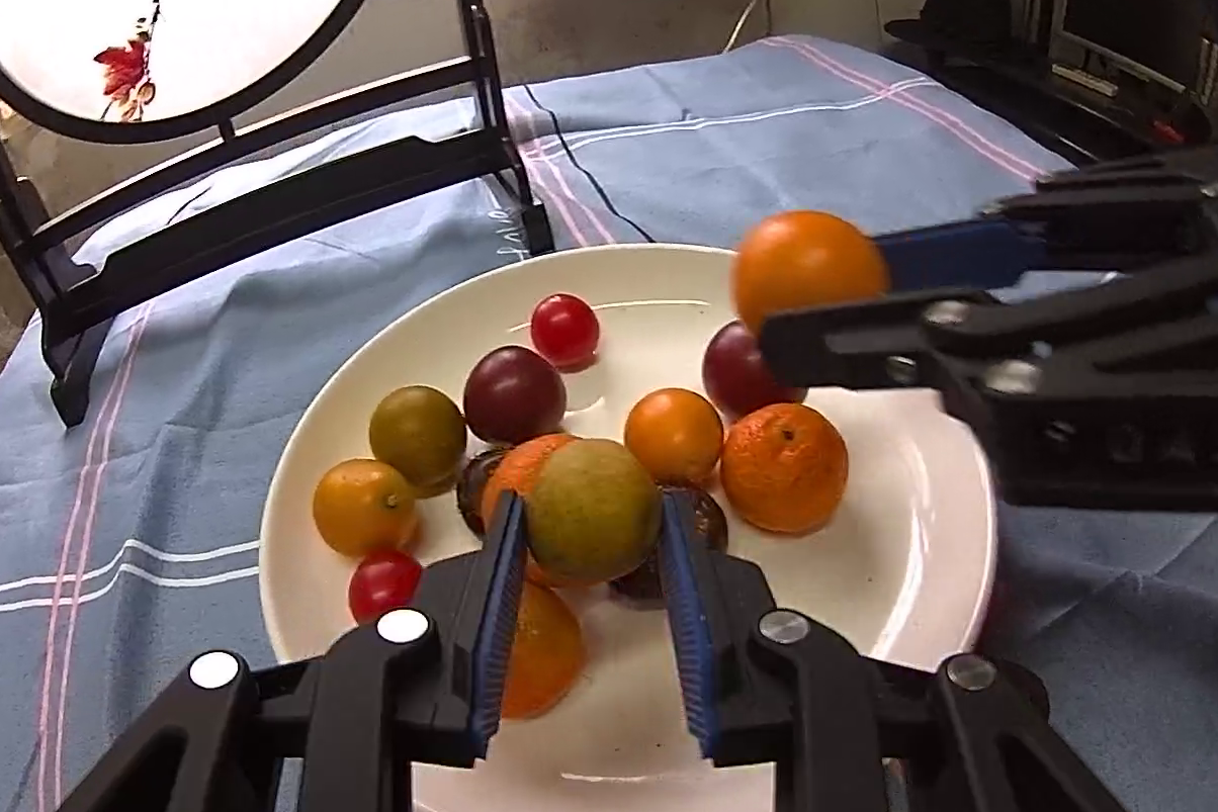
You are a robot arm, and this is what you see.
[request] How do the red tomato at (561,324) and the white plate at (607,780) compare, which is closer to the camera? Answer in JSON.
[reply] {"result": "white plate"}
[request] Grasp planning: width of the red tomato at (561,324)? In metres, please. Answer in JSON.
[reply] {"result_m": 0.029}
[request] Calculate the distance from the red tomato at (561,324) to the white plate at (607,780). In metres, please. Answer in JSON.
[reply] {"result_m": 0.178}
